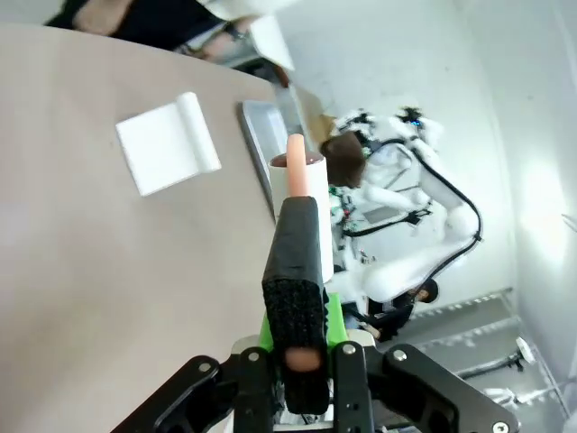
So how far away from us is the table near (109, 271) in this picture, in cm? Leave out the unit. 31.8
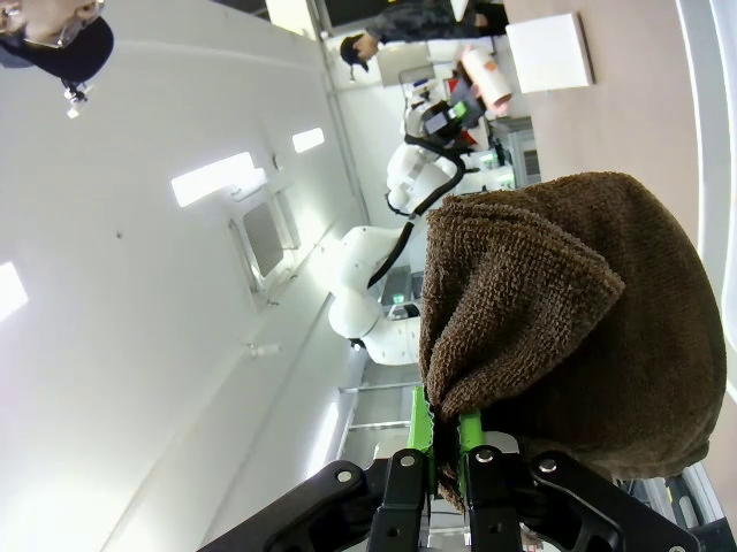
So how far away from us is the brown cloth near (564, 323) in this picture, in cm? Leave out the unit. 10.4
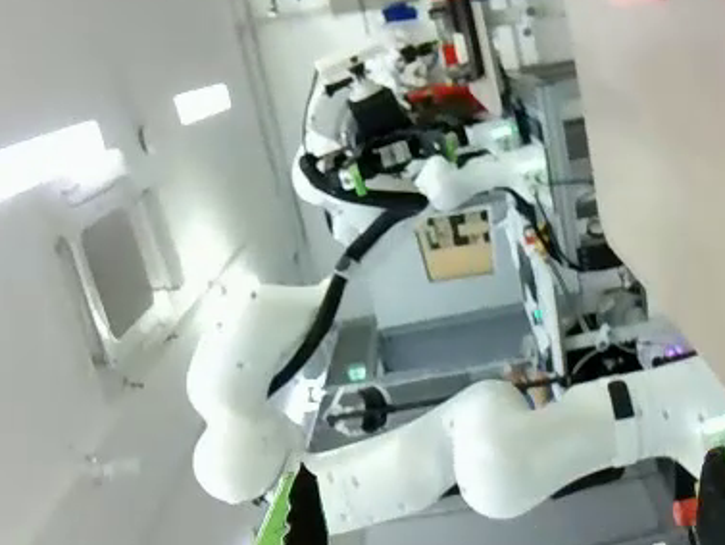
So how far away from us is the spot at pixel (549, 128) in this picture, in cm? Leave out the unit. 211.7
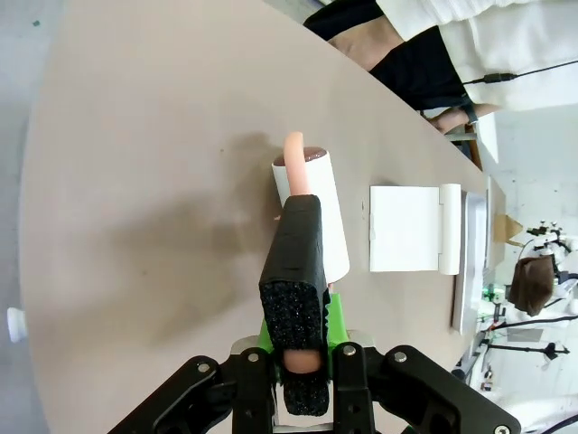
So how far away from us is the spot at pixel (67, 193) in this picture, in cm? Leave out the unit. 14.3
